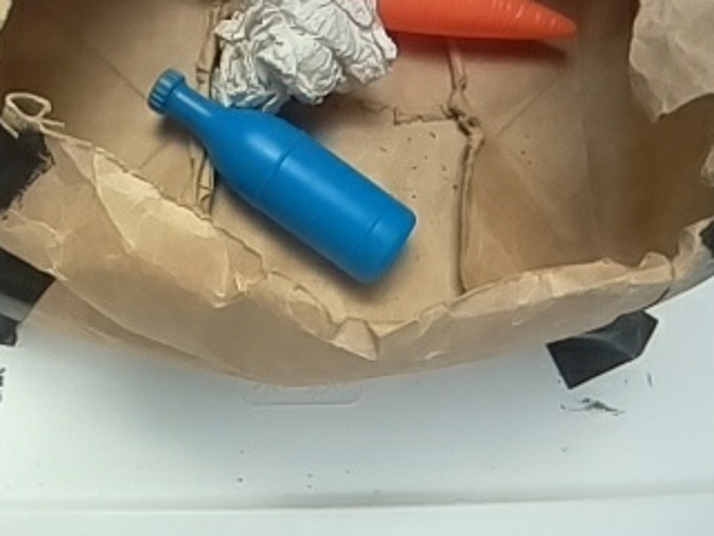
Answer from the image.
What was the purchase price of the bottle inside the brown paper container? The price of the bottle cannot be determined from the photo.
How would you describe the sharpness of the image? Slightly soft, but objects are clear.
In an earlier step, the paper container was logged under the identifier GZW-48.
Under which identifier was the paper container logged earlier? The paper container was logged under the identifier GZW-48.
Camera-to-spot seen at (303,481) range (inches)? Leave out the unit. 11.0
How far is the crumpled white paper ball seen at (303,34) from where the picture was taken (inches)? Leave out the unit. 10.9
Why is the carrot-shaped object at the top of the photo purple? The carrot-shaped object is not purple; it is orange.
